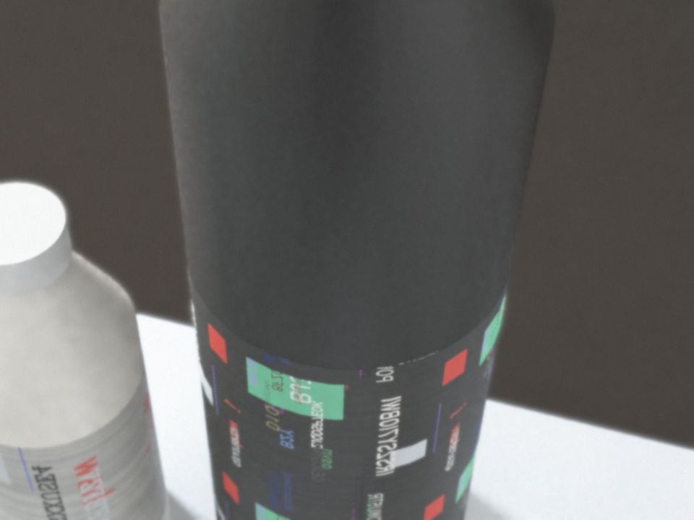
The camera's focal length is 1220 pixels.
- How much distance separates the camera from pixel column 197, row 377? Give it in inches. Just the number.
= 19.3
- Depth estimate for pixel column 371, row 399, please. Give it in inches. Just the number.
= 12.2
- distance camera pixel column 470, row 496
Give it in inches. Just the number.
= 17.9
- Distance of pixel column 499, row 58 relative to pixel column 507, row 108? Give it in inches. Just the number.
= 0.5
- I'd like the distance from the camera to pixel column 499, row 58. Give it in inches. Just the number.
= 9.8
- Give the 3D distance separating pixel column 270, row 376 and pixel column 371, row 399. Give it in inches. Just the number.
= 1.0
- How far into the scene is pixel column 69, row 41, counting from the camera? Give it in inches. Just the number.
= 35.8
